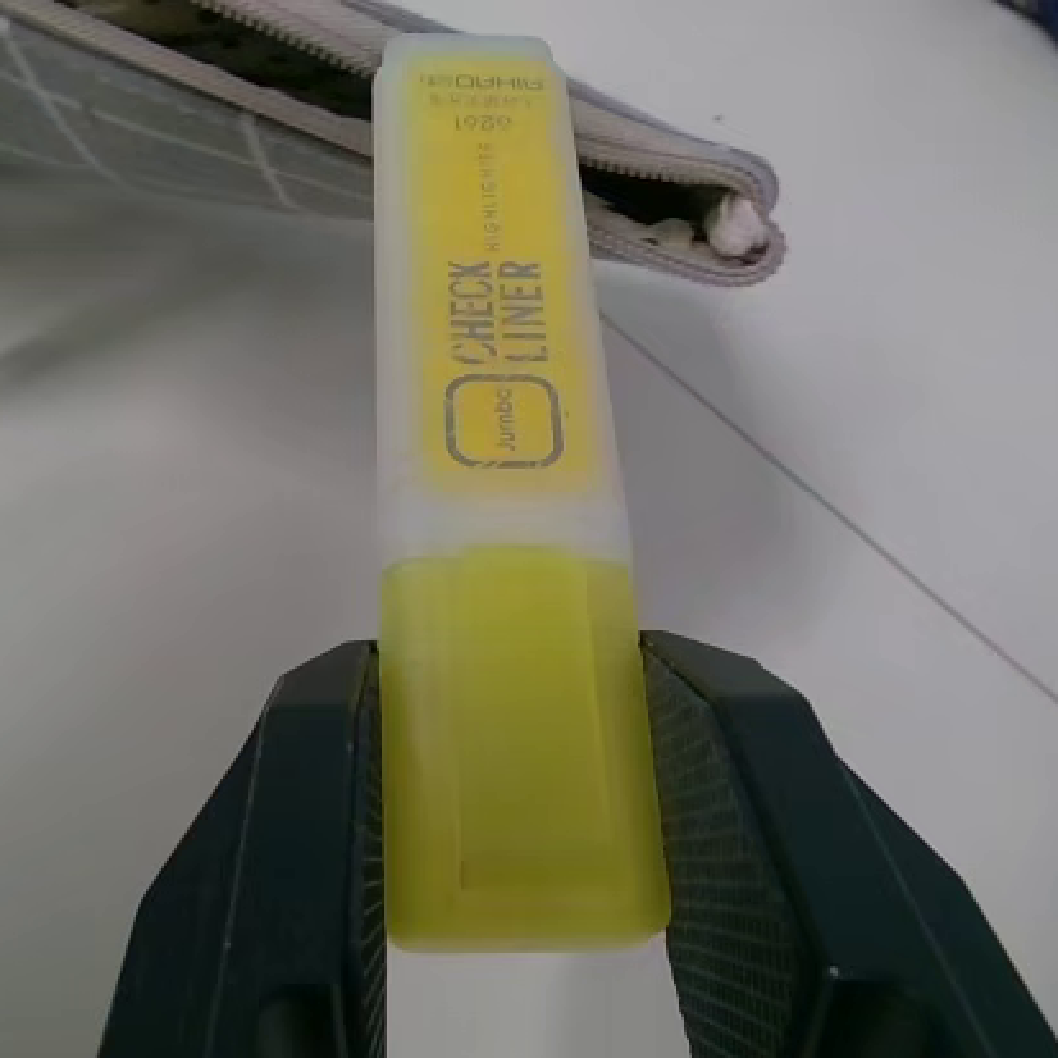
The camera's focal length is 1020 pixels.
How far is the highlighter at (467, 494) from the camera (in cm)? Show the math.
Actual size ≈ 2.5 cm
Edge pixels: (380, 498), (621, 488)
Size in the image = √((621 − 380)² + (498 − 488)²) = 241 px
Distance from the camera = focal length × actual size ÷ size in the image = 1020 × 2.5 ÷ 241 = 10.6 cm
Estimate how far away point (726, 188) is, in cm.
16.6
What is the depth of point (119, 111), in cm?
17.1
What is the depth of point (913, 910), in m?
0.061
